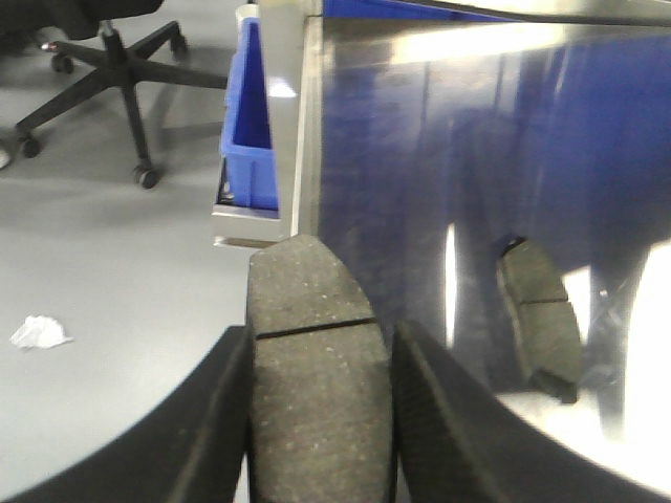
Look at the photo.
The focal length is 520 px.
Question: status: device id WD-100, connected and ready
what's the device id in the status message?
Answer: WD-100

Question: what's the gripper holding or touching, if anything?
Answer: it looks to be holding a grey-brown rounded object with a dark line across it.

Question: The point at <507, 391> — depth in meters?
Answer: 0.31 meters

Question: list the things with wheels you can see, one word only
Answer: chair

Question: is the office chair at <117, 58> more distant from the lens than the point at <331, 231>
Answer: yep

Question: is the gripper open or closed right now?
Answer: closed around something

